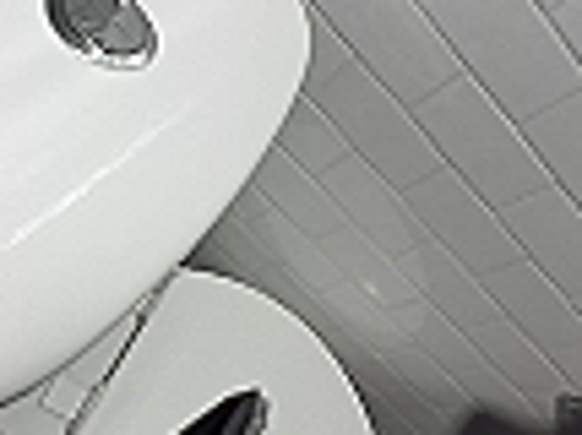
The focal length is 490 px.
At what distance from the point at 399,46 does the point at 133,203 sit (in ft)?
1.061

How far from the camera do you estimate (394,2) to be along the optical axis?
432 millimetres

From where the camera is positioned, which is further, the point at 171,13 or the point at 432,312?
the point at 432,312

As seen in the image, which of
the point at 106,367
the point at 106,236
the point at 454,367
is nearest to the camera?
the point at 106,236

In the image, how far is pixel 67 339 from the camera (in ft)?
0.657

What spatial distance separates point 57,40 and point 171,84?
0.058m

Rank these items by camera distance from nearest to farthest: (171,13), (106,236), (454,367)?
(106,236)
(171,13)
(454,367)

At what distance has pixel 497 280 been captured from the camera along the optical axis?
0.579m

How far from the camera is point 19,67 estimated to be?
0.724 ft

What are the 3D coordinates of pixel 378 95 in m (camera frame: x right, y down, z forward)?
(0.089, -0.124, 0.492)

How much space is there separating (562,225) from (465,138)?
142mm

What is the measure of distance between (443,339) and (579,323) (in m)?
0.180

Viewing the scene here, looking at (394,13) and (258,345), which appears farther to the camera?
(258,345)

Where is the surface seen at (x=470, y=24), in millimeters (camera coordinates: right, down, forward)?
(156, -168, 417)

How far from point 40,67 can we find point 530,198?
1.482 feet

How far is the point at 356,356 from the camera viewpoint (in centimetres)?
79.0

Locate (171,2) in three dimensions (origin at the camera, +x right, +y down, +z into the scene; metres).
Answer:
(-0.071, -0.128, 0.294)

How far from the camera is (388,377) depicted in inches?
31.19

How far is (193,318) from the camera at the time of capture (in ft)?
2.140

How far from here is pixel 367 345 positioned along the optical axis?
0.761 metres

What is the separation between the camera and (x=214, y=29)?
30.9 cm

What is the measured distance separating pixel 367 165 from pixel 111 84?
0.352 m

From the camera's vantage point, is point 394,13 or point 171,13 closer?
point 171,13
